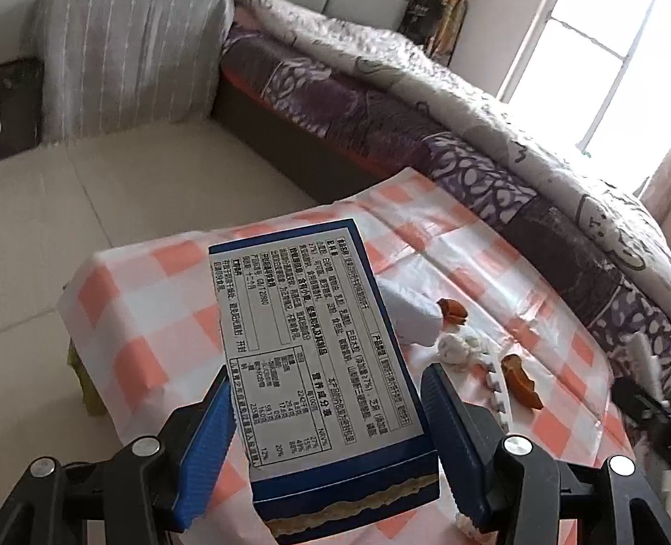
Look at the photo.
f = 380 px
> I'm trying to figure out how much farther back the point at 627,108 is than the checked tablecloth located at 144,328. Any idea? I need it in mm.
1524
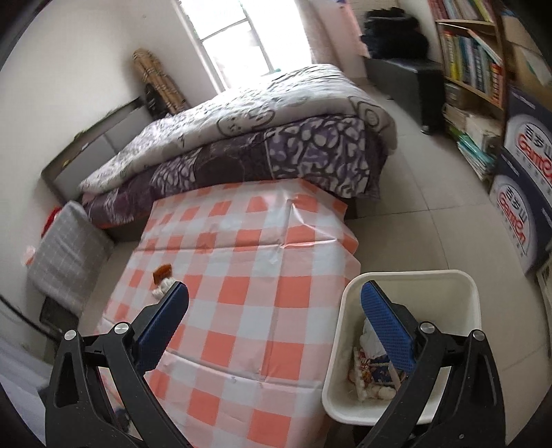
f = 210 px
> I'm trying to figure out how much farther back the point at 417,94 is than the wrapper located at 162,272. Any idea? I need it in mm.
320
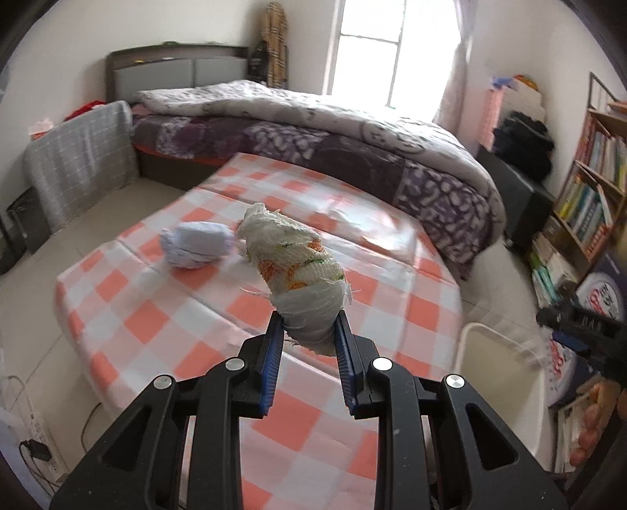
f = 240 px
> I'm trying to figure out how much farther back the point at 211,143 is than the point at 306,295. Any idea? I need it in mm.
679
